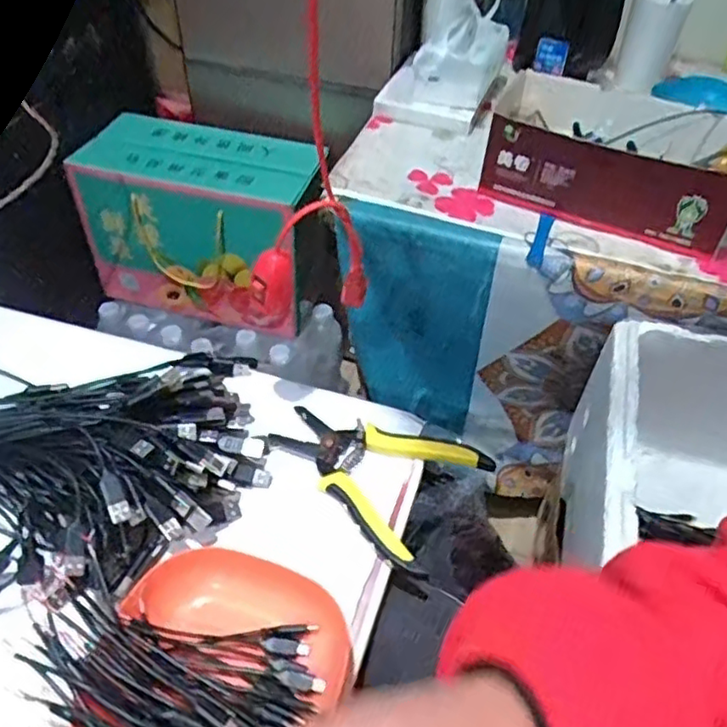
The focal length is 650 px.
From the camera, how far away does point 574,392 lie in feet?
2.62

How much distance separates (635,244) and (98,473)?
1.786 ft

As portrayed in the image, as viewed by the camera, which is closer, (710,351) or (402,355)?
(710,351)

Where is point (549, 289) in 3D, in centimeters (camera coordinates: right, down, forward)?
(19.3, -7.7, 68.0)

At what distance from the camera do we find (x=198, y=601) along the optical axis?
0.41m

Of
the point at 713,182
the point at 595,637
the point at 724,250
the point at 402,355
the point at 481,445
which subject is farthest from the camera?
the point at 481,445

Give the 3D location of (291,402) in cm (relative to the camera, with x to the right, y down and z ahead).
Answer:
(-5.9, 3.2, 53.8)

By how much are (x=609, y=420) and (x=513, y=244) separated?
201 millimetres

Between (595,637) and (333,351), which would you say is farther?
(333,351)

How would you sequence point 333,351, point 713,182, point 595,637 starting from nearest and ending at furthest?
point 595,637
point 713,182
point 333,351

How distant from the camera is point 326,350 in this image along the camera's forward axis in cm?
104.7

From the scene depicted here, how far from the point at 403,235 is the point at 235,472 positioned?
33.6cm

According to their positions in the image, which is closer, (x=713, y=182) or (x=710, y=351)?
(x=713, y=182)

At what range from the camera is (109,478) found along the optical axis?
425mm

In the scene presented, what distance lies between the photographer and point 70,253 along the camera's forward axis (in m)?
0.97

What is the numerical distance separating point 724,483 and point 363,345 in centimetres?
47.6

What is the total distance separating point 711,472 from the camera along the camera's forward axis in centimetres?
80.5

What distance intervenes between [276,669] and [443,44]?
2.247 ft

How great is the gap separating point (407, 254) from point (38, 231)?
56.8cm

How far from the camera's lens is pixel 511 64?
92.3 centimetres

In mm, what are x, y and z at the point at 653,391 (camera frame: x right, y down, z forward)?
(336, 33, 759)

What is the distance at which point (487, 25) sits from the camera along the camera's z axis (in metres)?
0.81

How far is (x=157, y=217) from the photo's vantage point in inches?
34.44
